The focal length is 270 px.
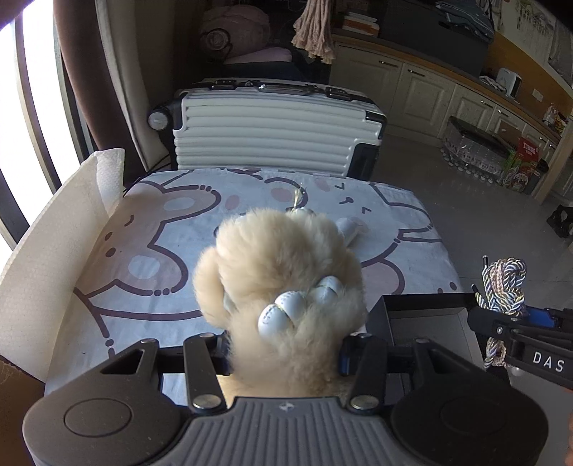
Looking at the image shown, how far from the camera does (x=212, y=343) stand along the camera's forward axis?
0.101 metres

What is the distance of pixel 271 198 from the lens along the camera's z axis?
546 millimetres

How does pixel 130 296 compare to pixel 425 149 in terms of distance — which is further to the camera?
pixel 425 149

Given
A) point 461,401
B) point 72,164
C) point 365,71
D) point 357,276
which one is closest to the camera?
point 461,401

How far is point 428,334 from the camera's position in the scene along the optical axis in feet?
1.222

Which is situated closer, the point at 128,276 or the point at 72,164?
the point at 128,276

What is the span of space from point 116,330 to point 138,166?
42.1cm

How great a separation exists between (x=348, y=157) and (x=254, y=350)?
584 millimetres

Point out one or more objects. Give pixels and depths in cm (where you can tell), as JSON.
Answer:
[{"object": "ribbed white suitcase", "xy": [269, 133], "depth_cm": 53.8}, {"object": "black tray", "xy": [426, 323], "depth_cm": 38.4}, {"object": "white paper towel", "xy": [54, 258]}, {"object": "cream plush paw", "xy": [276, 272], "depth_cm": 11.0}, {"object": "bench", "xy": [143, 251], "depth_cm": 43.1}]

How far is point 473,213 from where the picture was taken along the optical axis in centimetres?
94.9

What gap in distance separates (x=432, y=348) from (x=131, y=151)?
66.5 cm

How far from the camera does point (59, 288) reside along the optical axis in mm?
326

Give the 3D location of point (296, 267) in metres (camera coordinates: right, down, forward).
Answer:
(0.005, 0.003, 0.114)

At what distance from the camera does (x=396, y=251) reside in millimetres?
486

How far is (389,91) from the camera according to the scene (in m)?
1.129

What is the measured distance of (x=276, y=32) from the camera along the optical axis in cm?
92.8

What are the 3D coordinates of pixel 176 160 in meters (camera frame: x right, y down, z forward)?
(-0.286, -0.265, 0.627)

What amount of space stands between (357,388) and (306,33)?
0.511 metres
